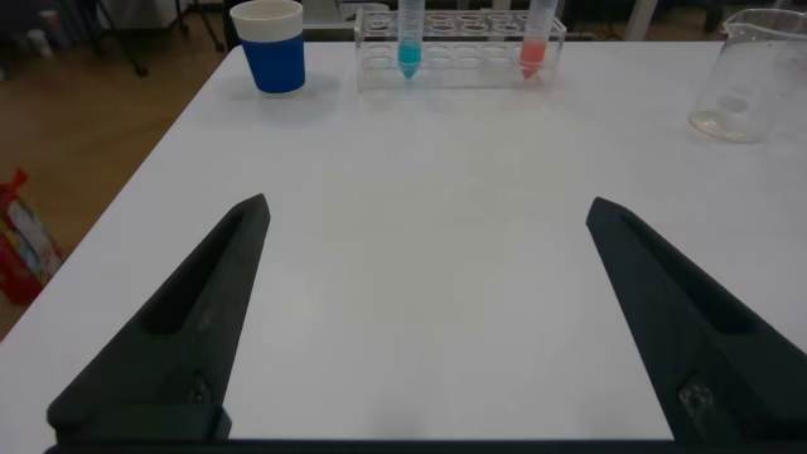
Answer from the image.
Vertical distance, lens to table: 8.9 inches
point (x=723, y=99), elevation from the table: 1.6 inches
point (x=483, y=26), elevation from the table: 2.1 inches
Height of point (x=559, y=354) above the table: 0.0 inches
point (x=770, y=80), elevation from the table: 2.6 inches
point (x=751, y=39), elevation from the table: 3.8 inches
